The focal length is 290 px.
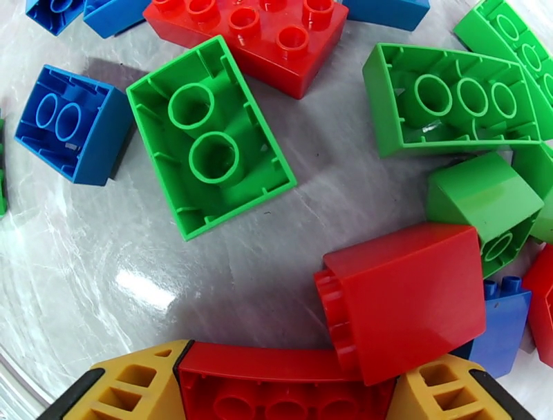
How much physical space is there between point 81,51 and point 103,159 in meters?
0.068

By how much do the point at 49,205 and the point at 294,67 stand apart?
11.2 cm

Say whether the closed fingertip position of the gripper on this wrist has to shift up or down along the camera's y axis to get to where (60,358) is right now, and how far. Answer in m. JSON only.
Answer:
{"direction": "down", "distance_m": 0.024}

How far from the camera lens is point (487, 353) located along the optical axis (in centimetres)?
7.6

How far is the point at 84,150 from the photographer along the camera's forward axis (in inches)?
2.72

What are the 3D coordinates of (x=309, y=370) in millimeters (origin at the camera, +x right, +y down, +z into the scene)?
(7, 45, 74)

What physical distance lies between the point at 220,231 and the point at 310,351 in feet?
0.162

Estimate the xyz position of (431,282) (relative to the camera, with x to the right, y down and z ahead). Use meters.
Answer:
(0.035, 0.017, 0.062)

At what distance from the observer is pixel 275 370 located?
0.073 metres

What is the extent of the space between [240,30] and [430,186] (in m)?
0.073

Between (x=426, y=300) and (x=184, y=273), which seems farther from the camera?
(x=184, y=273)

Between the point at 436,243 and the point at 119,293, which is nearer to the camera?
the point at 436,243

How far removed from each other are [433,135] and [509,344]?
0.087 meters

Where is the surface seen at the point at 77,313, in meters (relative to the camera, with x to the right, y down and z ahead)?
(-0.088, 0.043, 0.094)

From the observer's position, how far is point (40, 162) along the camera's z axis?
9.3 cm

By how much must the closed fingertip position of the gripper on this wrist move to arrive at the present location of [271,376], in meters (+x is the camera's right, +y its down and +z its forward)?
(-0.006, -0.004, -0.020)

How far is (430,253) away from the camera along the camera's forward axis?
62mm

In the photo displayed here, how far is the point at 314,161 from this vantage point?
9.2 cm

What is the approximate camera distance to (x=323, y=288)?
0.069 m

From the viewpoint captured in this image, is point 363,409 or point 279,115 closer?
point 363,409

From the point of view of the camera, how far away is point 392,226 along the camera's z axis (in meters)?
0.093

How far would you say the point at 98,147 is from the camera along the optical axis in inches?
2.97

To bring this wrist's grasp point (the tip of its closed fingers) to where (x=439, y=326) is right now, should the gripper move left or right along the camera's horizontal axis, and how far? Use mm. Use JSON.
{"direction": "right", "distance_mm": 37}

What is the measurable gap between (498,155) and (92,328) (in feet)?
0.552

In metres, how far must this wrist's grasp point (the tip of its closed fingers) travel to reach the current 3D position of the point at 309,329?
0.011
